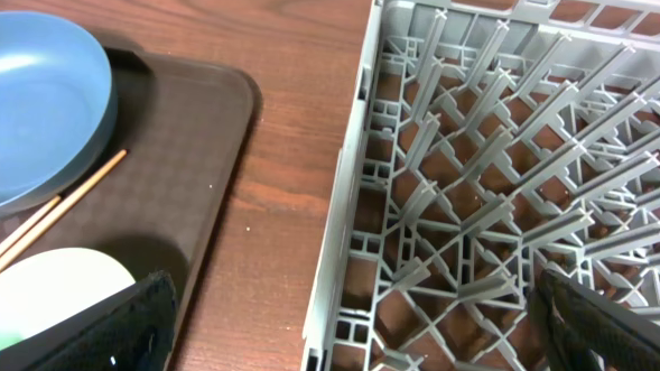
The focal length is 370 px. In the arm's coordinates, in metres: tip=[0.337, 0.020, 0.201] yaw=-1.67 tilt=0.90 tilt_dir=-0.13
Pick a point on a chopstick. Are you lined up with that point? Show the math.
Chopstick: pixel (38, 229)
Going straight down, the gripper lands at: (337, 332)
Gap right in the picture: about -0.247 m
Gap up in the picture: about 0.076 m
Picture right, in the arm's axes = (cos(yaw), sin(yaw)) = (cos(-1.67), sin(-1.67)) = (-0.099, -0.995)
Picture up, in the arm's axes = (-sin(yaw), cos(yaw)) = (0.995, -0.099)
Move = gap right * picture right + gap up * picture up = -0.247 * (-0.099, -0.995) + 0.076 * (0.995, -0.099) = (0.100, 0.238) m
Target = tip + move = (0.337, 0.020) + (0.100, 0.238) = (0.437, 0.258) m
Length of the move = sqrt(0.100^2 + 0.238^2) = 0.258 m
Lined up (within 0.02 m)? 0.258 >= 0.02, so no
